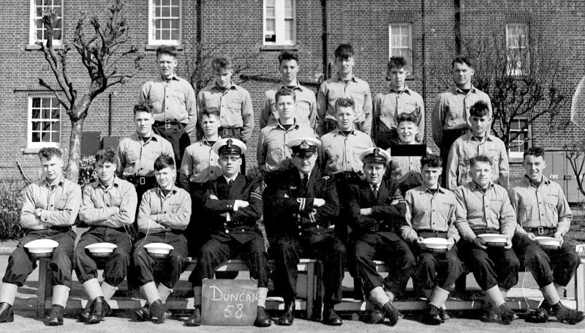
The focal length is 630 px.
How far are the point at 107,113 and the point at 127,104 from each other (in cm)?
69

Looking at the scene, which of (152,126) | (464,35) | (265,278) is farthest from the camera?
(464,35)

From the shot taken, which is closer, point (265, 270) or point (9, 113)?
point (265, 270)

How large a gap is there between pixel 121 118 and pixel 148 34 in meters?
2.82

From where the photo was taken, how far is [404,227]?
6.76m

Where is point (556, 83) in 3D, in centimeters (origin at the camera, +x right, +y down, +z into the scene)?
(821, -259, 1955)

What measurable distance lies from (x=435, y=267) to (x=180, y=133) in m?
3.64

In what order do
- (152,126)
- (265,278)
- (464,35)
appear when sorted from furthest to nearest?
(464,35)
(152,126)
(265,278)

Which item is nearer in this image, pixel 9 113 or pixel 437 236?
pixel 437 236

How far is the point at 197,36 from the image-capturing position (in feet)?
66.5

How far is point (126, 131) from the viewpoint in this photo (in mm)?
20141

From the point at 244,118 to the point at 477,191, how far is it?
3.17m

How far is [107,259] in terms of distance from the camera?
254 inches

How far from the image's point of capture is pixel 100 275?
9.45 meters

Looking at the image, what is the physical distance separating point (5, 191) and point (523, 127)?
13.8 meters

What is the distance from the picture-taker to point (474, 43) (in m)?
19.4

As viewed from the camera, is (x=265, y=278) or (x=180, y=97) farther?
(x=180, y=97)

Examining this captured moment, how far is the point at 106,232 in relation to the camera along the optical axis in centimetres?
676

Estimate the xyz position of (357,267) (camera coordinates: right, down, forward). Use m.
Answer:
(0.66, 1.03, 6.41)

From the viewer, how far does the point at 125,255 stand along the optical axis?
6.39 m

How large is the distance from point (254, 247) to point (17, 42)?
16.9 m

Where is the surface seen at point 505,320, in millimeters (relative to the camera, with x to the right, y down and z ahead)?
(2140, 1542, 6316)

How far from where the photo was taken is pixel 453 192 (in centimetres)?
704
